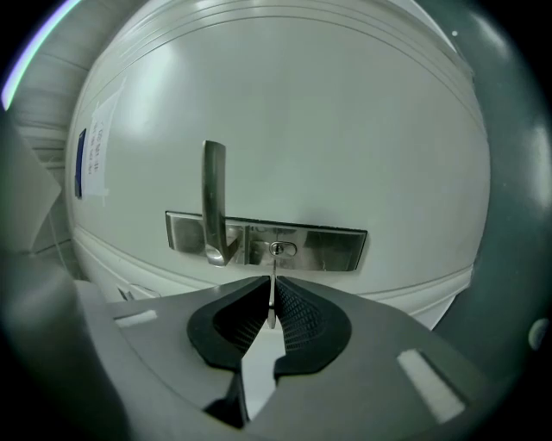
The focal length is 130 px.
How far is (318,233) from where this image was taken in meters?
0.162

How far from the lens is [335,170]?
14.4cm

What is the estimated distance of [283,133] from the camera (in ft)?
0.448

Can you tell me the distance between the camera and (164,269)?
18.3cm

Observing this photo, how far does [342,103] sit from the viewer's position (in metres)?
0.124

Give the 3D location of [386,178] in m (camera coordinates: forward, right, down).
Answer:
(0.143, 0.155, -0.053)

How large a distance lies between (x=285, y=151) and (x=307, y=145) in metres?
0.026

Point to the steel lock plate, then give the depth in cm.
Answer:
[332, 249], 16.7 cm

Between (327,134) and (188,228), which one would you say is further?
(188,228)

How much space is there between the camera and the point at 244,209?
0.517ft

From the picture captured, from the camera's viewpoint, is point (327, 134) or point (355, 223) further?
point (355, 223)

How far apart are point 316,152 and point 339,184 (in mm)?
48

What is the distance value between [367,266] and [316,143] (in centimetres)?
19.7

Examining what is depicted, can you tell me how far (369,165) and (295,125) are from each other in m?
0.107

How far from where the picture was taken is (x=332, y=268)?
0.174 m

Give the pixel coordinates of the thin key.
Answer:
[273, 273]

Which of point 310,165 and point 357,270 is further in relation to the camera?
point 357,270

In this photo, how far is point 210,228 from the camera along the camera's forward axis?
0.121 metres

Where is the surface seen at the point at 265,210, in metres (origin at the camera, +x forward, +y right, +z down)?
(0.156, -0.012, -0.008)
